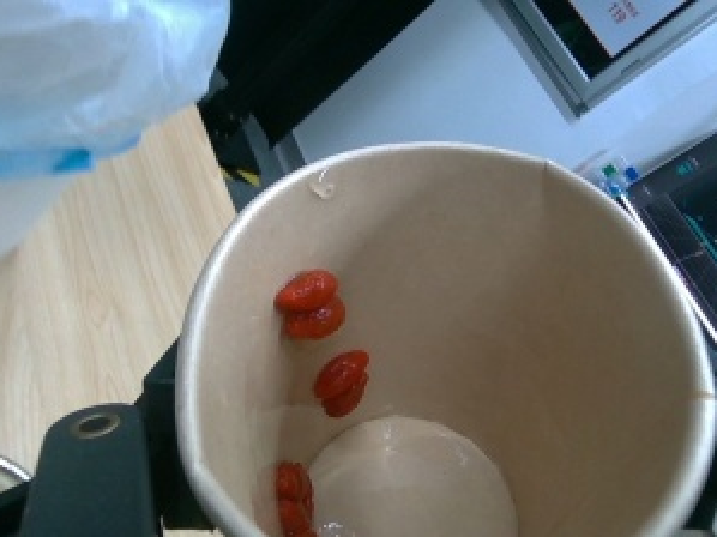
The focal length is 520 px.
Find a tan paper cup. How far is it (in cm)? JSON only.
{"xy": [444, 360], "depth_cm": 14.1}
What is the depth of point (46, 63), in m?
0.188
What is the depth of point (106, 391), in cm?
36.4
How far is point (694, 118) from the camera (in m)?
1.378
